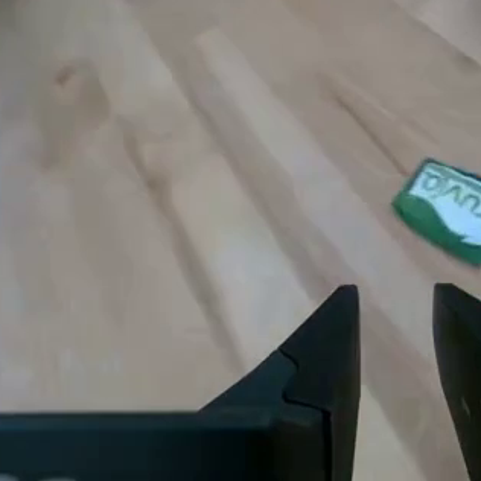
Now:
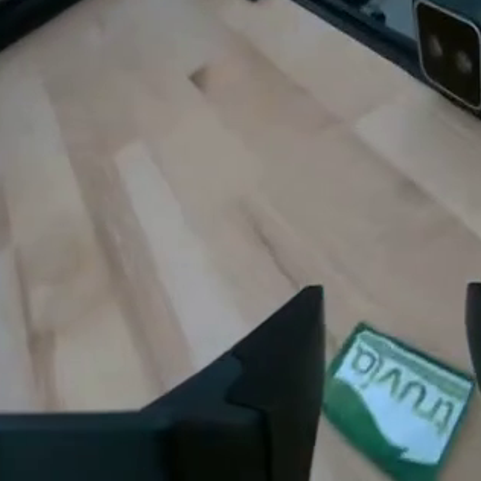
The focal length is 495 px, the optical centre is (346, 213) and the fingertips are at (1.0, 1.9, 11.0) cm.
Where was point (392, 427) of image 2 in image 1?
[455, 223]
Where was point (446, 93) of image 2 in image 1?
out of view
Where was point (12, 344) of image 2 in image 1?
[133, 187]
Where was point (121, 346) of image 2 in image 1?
[230, 187]
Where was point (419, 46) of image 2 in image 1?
out of view
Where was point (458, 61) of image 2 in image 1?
out of view
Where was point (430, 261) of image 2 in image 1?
out of view
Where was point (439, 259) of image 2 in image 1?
out of view
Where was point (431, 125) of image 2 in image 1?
out of view
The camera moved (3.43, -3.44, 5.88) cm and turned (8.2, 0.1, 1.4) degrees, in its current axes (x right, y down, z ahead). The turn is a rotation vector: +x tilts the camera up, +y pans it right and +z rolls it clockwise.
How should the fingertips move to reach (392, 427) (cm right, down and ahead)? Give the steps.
Match in image 1: (455, 223)
Lens distortion: small
With the camera's turn undone = (455, 223) rotated by (-8.2, -0.1, -1.4) degrees = (457, 292)
Shift in y = 292 − 427 = -135 px
Pixels from centre = 292 − 213 = 79 px
Depth = (focal length × move down − pixels from centre × move ahead) / shift = (495 × (-3.44) − 79 × 5.88) / (-135) = (-1702.8 − 464.52) / (-135) = -2167.32 / (-135) = 16.1 cm
Right of the camera = (x − centre x) × depth / focal length = (392 − 346) × 16.1 / 495 = 1.5 cm
Down from the camera = (y − centre y) × depth / focal length = (427 − 213) × 16.1 / 495 = 7.0 cm
From the fingertips = (right, down, depth) − fingertips = (1.5, 7.0, 16.1) − (1.0, 1.9, 11.0) = (0.5, 5.1, 5.1) cm
Would closing now pinch that exact spot? no
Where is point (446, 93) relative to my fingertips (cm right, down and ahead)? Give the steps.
Match in image 1: out of view, so can't triangulate
Depth ≈ 23.6 cm
Right of the camera = (x − centre x) × depth / focal length = (446 − 346) × 23.6 / 495 = 4.8 cm
Down from the camera = (y − centre y) × depth / focal length = (93 − 213) × 23.6 / 495 = -5.7 cm
From the fingertips = (right, down, depth) − fingertips = (4.8, -5.7, 23.6) − (1.0, 1.9, 11.0) = (3.8, -7.6, 12.6) cm
Would closing now pinch that exact spot? no
